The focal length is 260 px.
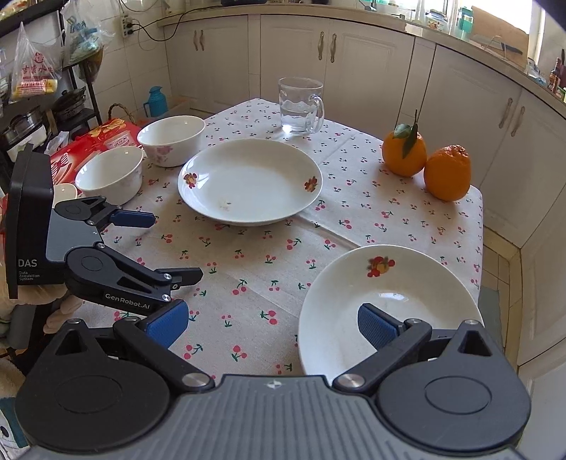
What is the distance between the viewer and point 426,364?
5.4 centimetres

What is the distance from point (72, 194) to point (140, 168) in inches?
4.11

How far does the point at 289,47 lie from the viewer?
1.006 meters

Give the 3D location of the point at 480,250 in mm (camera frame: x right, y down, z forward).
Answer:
(297, 10, 295)

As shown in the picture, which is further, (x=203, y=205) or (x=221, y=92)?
(x=221, y=92)

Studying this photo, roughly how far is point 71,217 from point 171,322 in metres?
0.173

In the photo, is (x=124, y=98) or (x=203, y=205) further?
(x=124, y=98)

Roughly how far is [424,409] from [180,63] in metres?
1.990

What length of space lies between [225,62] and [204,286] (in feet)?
4.899

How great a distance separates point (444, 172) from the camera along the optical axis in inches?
12.71

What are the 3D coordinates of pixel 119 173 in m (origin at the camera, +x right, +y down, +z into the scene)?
(-0.236, -0.106, 0.344)

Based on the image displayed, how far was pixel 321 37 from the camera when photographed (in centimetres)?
89.0

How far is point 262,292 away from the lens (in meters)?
0.251

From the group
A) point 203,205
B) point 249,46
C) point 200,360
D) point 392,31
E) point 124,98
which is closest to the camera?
point 200,360

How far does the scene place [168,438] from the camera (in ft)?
0.117

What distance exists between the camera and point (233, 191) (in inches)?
13.52

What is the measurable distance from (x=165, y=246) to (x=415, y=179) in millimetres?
393

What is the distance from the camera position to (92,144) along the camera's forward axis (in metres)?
0.516

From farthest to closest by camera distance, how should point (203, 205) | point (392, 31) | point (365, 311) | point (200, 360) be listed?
point (392, 31) > point (203, 205) > point (200, 360) > point (365, 311)

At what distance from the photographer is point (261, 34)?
1017 mm

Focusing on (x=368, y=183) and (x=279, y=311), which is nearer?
(x=279, y=311)

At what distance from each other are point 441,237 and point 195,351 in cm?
32.8

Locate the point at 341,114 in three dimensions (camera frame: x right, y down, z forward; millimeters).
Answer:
(320, -605, 1113)
